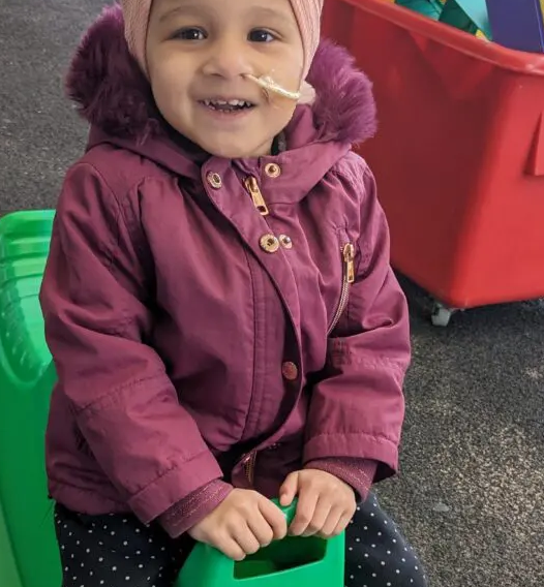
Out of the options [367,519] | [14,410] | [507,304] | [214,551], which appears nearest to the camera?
[214,551]

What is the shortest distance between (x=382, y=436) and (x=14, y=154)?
137cm

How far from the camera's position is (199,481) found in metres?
0.63

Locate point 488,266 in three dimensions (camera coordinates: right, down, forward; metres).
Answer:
(0.32, -0.04, 1.47)

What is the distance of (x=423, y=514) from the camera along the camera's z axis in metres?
1.12

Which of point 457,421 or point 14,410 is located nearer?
point 14,410

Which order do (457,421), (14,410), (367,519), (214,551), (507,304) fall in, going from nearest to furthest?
(214,551), (367,519), (14,410), (457,421), (507,304)

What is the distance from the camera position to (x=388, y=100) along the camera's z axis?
5.07 feet

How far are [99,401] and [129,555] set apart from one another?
0.11 metres

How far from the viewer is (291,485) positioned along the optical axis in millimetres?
664

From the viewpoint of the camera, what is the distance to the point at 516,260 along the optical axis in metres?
1.48

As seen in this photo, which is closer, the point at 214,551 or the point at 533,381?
the point at 214,551

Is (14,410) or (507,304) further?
(507,304)

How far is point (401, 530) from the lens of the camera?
3.58ft

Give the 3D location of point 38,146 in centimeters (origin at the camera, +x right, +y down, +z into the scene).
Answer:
(-45, -28, 196)

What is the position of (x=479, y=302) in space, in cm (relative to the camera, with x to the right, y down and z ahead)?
(31, 1, 149)

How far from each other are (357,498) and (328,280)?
156 mm

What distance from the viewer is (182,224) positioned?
0.68m

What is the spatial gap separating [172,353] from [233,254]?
0.08 meters

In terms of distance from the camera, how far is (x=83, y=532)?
67 cm

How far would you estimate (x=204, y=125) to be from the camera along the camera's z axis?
670 millimetres

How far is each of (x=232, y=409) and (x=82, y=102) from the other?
0.78ft

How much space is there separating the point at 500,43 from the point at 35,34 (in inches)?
62.6
